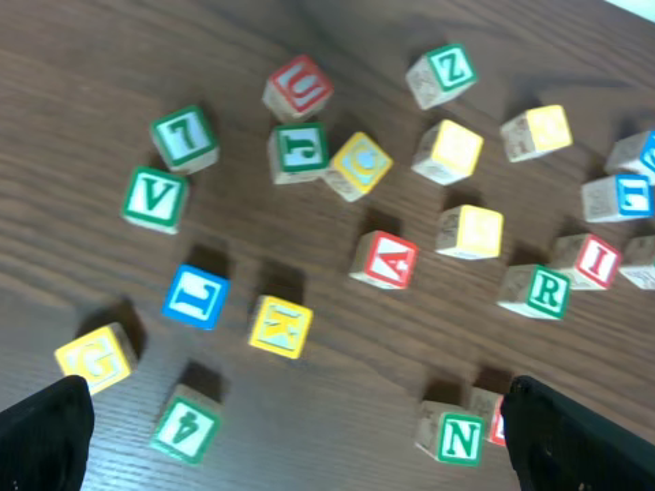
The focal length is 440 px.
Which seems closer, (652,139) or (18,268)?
(18,268)

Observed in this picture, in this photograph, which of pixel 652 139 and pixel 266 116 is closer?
pixel 266 116

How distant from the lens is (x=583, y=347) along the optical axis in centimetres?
34.7

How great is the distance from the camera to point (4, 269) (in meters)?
0.25

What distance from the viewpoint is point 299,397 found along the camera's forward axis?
0.938 ft

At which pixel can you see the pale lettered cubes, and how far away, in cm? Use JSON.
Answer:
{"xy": [459, 437], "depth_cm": 28.0}

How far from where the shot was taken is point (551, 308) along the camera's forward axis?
12.11 inches

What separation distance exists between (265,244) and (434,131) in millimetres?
138

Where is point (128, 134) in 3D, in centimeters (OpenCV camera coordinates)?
(-12.7, -7.1, 27.3)

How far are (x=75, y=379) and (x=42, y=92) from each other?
0.25m

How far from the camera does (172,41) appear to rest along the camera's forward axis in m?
0.29

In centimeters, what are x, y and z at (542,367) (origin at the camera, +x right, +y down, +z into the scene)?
(15.7, 9.0, 33.6)

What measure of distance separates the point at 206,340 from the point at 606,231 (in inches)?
12.42

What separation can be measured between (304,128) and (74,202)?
0.489ft

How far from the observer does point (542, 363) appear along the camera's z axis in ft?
1.10

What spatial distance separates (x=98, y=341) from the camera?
0.752 ft

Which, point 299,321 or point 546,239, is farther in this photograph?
point 546,239

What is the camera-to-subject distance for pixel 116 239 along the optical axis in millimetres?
265
